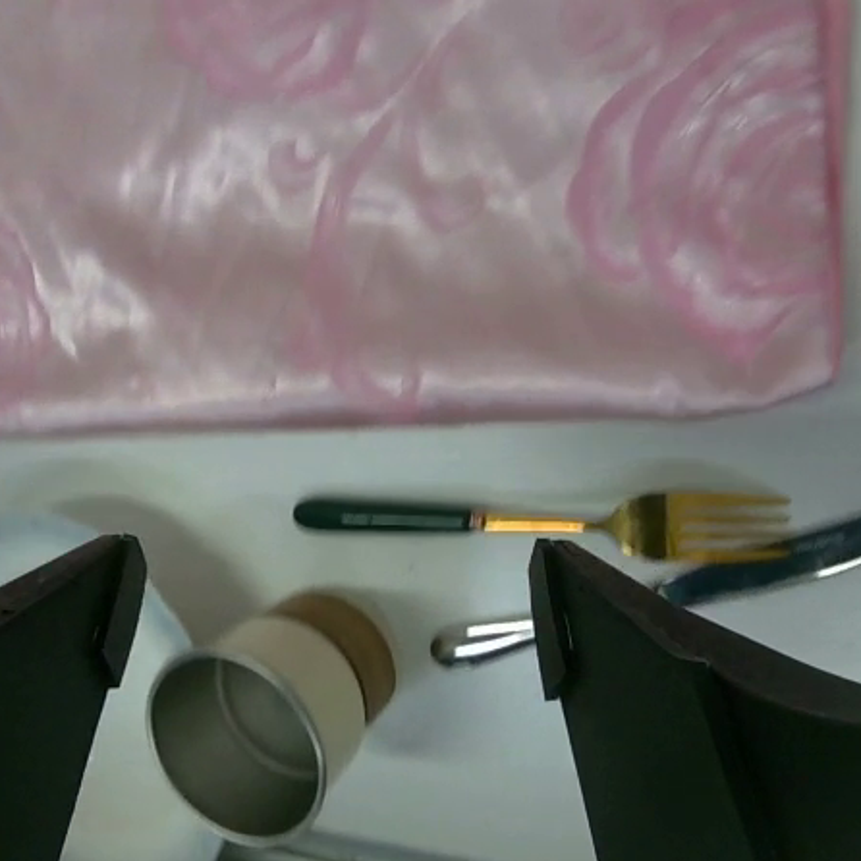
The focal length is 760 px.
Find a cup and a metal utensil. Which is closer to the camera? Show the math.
Cup: pixel (261, 715), depth ≈ 32.0 cm
Metal utensil: pixel (661, 526), depth ≈ 25.8 cm
Compare the depths: 25.8 < 32.0
Closer: metal utensil
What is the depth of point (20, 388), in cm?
38.6
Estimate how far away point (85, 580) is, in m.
0.126
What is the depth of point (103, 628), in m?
0.135
